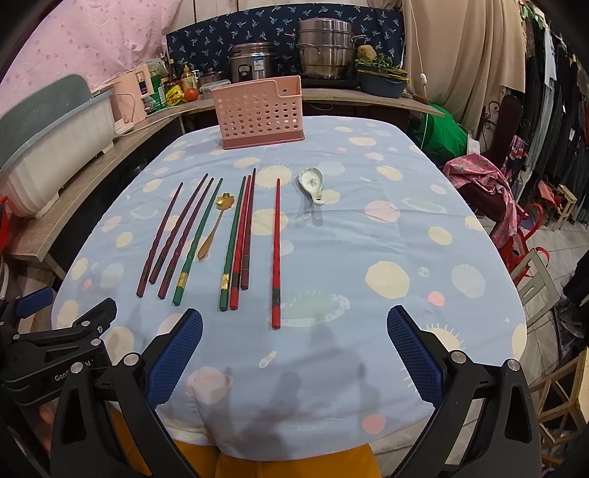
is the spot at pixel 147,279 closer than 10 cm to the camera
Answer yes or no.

No.

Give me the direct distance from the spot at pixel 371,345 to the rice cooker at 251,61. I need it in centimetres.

Around 118.6 cm.

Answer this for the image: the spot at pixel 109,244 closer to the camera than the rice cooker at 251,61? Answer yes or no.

Yes.

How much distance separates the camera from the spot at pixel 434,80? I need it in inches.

Around 34.3 in.

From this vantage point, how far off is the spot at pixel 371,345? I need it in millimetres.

Around 174 mm.

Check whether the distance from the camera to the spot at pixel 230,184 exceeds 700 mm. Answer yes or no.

No.

